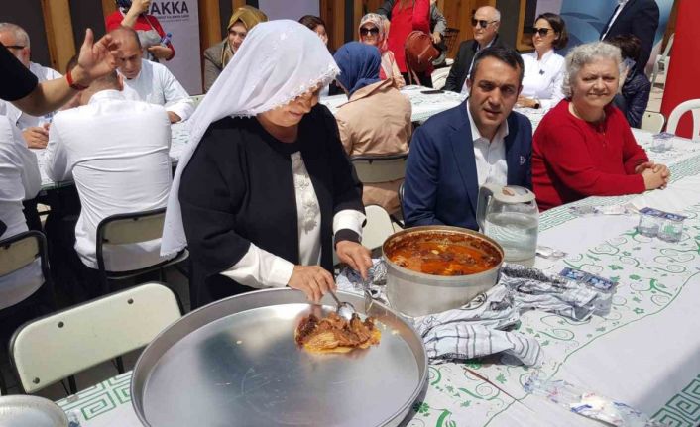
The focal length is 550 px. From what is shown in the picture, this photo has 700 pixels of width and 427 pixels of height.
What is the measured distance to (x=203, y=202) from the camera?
1.73 m

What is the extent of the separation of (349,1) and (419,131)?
6.87 m

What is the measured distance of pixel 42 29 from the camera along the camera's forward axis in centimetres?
622

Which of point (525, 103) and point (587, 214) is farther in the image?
point (525, 103)

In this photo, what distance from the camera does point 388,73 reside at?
621 cm

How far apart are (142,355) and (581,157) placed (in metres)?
2.36

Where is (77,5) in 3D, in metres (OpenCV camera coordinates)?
(-3.14, -2.40, 6.38)

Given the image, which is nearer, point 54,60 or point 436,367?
point 436,367

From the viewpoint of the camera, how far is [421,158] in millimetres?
2559

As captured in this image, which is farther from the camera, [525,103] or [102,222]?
[525,103]

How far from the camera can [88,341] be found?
6.03 ft

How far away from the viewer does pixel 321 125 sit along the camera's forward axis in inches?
80.6

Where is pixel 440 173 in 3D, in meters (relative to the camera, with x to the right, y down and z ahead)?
(0.42, -0.18, 2.56)

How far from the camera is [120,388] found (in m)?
1.42

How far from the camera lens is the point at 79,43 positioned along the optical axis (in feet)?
21.6

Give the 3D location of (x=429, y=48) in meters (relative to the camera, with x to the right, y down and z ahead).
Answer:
(1.01, -2.09, 6.99)

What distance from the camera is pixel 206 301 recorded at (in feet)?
6.58

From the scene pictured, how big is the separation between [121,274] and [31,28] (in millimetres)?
4559

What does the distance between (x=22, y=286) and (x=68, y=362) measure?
40.2 inches

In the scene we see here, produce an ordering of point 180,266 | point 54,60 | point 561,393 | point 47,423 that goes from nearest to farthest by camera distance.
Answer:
point 47,423, point 561,393, point 180,266, point 54,60

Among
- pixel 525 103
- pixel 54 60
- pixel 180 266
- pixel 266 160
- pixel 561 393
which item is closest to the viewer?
pixel 561 393

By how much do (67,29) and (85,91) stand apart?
406 cm

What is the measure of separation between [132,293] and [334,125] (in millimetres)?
946
